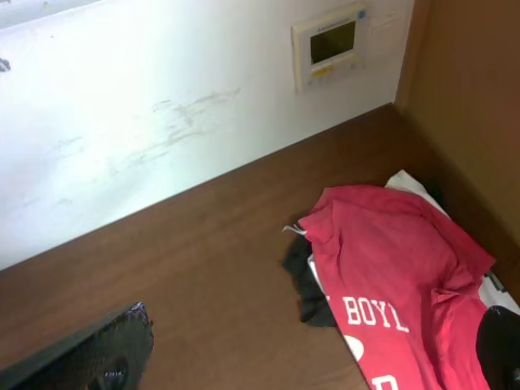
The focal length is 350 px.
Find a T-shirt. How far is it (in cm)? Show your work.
Position in the image: (401, 264)
Edge pixels: (323, 288), (477, 288)
Apparent size = 477 - 323 = 154 px
Real size ≈ 23.7 cm
Distance from the camera = focal length × real size / apparent size = 350 × 23.7 / 154 = 53.9 cm
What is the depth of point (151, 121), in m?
0.518
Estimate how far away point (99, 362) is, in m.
0.073
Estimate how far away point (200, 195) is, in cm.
67.3
